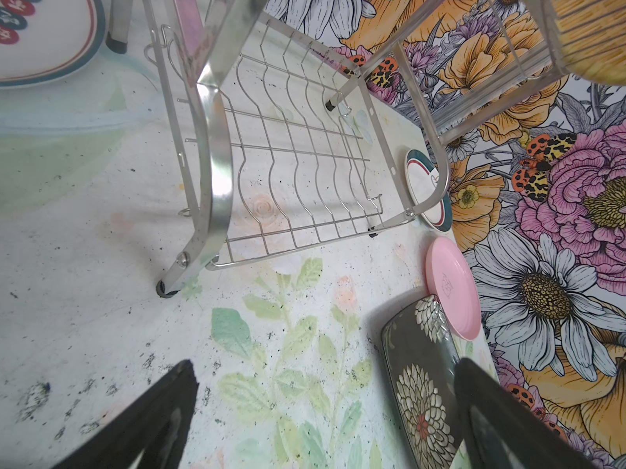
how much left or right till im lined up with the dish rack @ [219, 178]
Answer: Left 5.1 centimetres
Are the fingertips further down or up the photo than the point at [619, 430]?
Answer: Up
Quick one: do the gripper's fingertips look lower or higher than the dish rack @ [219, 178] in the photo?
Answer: Lower
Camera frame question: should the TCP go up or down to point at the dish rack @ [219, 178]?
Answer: Up
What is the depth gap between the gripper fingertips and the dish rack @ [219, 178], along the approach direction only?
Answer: 5.8 centimetres
